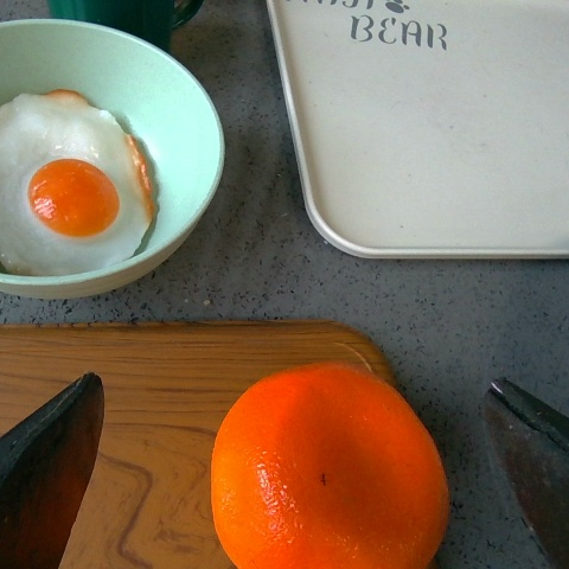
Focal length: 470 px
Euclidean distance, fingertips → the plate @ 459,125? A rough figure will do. Approximately 272 mm
